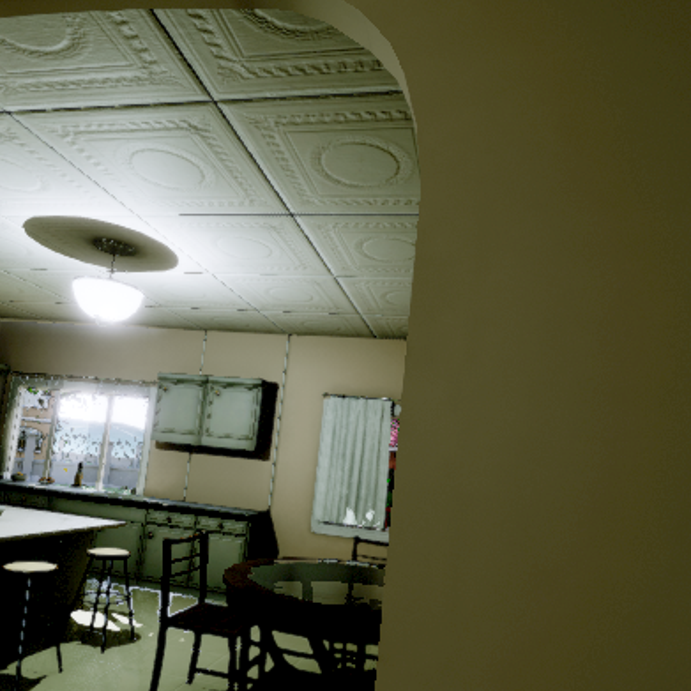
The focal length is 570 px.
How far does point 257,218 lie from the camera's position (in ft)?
11.3

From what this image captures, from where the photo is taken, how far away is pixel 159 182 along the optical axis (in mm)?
3138

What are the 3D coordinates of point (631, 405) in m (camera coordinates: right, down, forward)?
(0.44, 0.10, 0.85)

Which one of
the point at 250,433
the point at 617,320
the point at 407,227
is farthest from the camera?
the point at 250,433

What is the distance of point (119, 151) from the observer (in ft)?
9.39

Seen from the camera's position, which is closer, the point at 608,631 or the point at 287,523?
the point at 608,631

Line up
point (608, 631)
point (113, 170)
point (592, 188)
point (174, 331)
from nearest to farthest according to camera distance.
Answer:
point (608, 631) < point (592, 188) < point (113, 170) < point (174, 331)

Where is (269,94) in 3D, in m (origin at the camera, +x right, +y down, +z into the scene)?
(-0.29, -0.95, 2.32)

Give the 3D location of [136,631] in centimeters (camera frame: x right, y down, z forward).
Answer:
(-160, 220, 411)

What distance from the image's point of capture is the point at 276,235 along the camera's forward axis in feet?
12.0

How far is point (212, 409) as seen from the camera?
5946mm

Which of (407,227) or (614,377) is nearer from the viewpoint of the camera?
(614,377)

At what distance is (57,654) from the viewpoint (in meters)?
3.24

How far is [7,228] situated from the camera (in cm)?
405

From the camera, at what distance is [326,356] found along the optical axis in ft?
20.2

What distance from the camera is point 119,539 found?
561 centimetres

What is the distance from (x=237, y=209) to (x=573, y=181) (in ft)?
8.65

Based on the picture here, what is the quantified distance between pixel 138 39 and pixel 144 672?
3.39m

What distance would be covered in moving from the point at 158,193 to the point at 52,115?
2.31ft

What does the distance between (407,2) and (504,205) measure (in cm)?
44

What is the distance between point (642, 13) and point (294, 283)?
3669mm

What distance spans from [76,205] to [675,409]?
140 inches

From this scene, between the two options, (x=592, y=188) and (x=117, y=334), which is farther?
(x=117, y=334)
